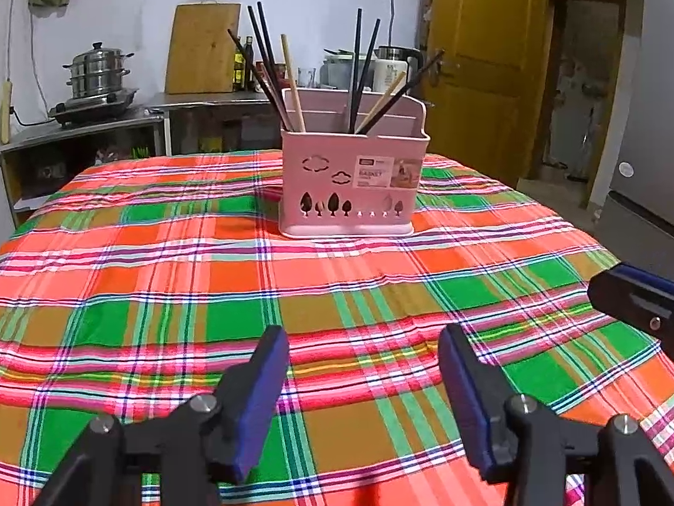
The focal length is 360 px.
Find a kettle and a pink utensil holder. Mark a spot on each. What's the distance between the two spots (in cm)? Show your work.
Kettle: at (390, 60), depth ≈ 135.6 cm
Pink utensil holder: at (344, 184), depth ≈ 35.3 cm
Offset across the image ≈ 69.8 cm
Depth offset = 135.6 - 35.3 = 100.3 cm
Straight-line distance = √(offset across the image² + depth offset²) = √(69.8² + 100.3²) = 122.2 cm
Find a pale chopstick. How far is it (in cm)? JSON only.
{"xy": [381, 105], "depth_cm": 33.5}
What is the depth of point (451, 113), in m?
1.680
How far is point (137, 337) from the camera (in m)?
0.213
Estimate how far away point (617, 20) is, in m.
2.167
